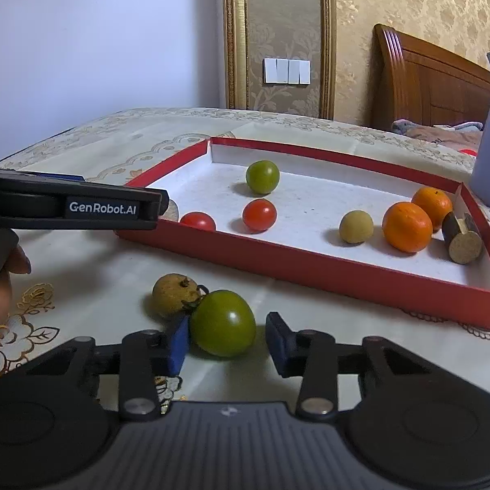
<question>Which is it in the photo: is the smooth green round fruit @ (221, 324) to the left or to the right of the small yellow fruit @ (357, 227)?</question>
<answer>left</answer>
<question>Quick one: in the image, is the red tray @ (321, 186) right of the smooth green round fruit @ (221, 324) or left of it?</question>
<answer>right</answer>
<question>To head to the smooth green round fruit @ (221, 324), should the red tray @ (321, 186) move down or up in the image?</question>
<answer>down</answer>
<question>In this gripper camera view, is the smooth green round fruit @ (221, 324) narrow enough to fit between fingers that open to 6.1 cm? Return a boolean.</question>
<answer>true</answer>
